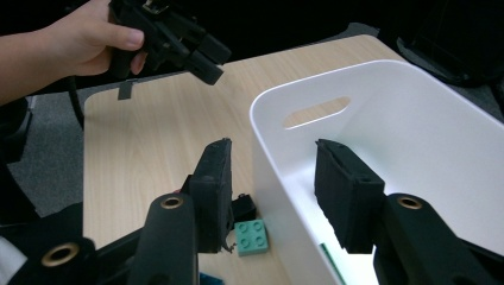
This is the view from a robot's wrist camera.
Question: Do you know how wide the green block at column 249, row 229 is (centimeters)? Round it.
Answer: Best guess: 3 centimeters.

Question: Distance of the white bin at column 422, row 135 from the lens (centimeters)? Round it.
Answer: The camera is 26 centimeters from the white bin at column 422, row 135.

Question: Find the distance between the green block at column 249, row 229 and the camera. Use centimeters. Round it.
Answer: Depth: 28 centimeters.

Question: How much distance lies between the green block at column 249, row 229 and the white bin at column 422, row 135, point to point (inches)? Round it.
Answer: approx 8 inches

